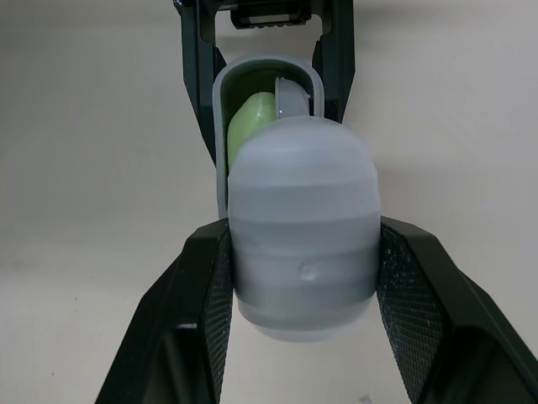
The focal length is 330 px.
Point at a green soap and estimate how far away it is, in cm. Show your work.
Pixel: (256, 113)
Edge pixels: (227, 146), (274, 95)
Span in the image = sqrt((274 - 227)**2 + (146 - 95)**2) = 69 px
Physical span ~ 2.5 cm
Depth = focal length * physical span / span in the image = 330 * 2.5 / 69 = 12.0 cm
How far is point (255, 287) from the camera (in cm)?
8.3
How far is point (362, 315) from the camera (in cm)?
8.9
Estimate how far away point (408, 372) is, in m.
0.073
